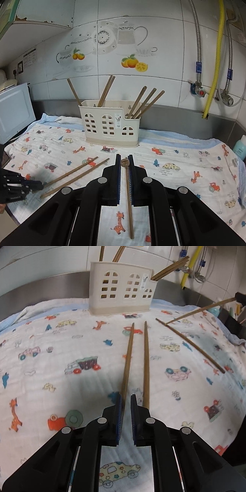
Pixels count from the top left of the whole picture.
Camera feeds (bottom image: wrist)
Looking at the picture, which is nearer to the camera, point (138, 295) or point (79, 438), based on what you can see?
point (79, 438)

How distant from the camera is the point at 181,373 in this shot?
18.3 cm

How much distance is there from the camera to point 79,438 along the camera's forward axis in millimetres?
62

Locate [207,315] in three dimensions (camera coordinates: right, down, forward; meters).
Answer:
(0.426, -0.274, 0.430)

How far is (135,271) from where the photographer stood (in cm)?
20.7

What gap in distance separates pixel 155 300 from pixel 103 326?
1.066 ft

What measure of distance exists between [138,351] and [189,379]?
4.02 inches

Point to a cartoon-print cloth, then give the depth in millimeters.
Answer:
(53, 359), 164 millimeters

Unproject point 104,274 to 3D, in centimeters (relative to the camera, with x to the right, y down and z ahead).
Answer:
(-4.2, -20.7, 19.1)

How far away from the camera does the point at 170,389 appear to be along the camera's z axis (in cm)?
16.1

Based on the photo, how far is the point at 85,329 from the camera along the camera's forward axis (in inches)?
8.87

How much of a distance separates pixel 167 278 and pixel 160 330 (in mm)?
358

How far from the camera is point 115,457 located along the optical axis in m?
0.10

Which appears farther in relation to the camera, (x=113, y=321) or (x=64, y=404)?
(x=113, y=321)

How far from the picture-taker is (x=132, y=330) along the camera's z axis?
9.52 inches

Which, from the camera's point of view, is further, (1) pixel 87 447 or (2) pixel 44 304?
(2) pixel 44 304

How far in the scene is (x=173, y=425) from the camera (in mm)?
125

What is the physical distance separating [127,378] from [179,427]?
9.9 centimetres
